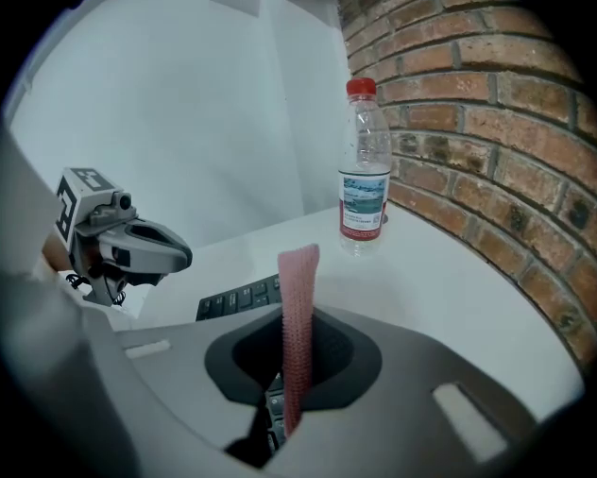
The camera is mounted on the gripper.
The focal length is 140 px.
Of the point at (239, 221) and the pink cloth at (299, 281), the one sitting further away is the point at (239, 221).
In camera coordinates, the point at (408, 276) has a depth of 16.6 cm.
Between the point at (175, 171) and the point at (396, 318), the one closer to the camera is the point at (396, 318).
